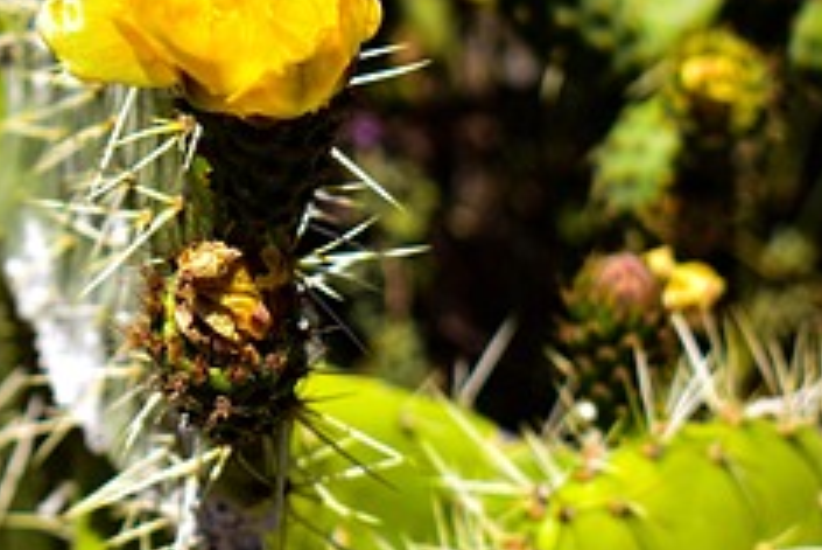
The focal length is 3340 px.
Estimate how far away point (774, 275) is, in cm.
119.9
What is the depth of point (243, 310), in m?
0.681
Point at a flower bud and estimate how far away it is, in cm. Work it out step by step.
Location: (225, 341)
Endpoints: (190, 246), (260, 436)
Apparent size = sqrt((260 - 190)^2 + (436 - 246)^2) = 202 px
Actual size: about 4.1 cm
Distance = focal length * actual size / apparent size = 3340 * 4.1 / 202 = 67.8 cm
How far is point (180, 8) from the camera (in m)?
0.647
